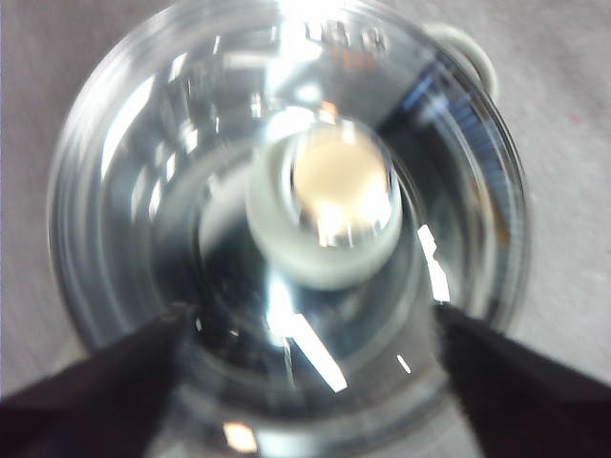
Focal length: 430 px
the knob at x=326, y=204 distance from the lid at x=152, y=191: 13 centimeters.
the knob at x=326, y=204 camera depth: 16 centimeters.
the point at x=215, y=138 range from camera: 27 centimeters.
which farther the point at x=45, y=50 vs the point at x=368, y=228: The point at x=45, y=50.
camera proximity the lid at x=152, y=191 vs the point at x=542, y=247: The lid at x=152, y=191.
